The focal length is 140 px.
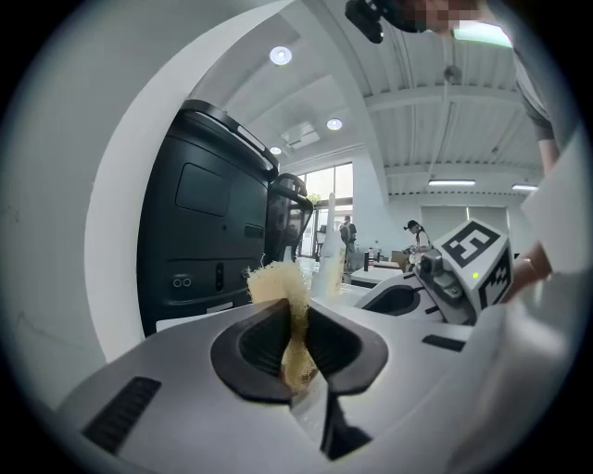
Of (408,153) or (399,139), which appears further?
(408,153)

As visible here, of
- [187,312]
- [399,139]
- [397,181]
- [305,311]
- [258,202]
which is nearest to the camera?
[305,311]

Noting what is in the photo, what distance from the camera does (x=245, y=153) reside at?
0.435m

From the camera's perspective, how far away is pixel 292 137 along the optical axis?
15.221ft

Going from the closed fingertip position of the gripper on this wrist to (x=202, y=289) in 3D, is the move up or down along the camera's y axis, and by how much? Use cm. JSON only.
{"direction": "down", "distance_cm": 11.2}

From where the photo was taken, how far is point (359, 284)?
0.919m

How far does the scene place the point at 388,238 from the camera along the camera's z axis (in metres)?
3.588

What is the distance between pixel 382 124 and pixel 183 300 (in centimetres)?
278.0

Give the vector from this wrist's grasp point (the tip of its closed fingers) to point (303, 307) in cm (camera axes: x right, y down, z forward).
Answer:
(-0.2, 0.2, -1.7)

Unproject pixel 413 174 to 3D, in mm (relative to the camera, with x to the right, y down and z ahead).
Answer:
(2586, -1223, 2362)

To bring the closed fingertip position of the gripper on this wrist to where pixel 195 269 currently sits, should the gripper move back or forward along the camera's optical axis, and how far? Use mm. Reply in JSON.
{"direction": "forward", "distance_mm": 212}

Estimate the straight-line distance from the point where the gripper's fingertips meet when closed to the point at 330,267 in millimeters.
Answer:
399

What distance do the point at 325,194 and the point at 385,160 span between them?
2.820 meters

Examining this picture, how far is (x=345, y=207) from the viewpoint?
473.8 cm

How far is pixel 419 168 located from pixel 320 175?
3.639 metres

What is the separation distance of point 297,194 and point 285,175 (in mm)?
159

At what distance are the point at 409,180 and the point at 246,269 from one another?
404.5 centimetres

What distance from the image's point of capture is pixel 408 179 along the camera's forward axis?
2722mm

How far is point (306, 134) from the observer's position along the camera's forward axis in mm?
4395

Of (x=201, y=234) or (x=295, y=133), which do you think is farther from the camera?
(x=295, y=133)

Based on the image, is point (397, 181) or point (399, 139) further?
point (397, 181)

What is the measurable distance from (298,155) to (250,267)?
222.98 inches

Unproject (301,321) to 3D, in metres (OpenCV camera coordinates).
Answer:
(0.005, 0.069, 0.094)

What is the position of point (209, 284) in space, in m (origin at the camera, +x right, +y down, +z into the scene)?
(-0.246, 0.158, 0.354)

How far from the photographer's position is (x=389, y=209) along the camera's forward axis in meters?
3.669

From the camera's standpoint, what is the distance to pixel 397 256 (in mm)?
3143

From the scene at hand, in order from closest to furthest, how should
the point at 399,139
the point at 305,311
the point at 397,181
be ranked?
1. the point at 305,311
2. the point at 399,139
3. the point at 397,181
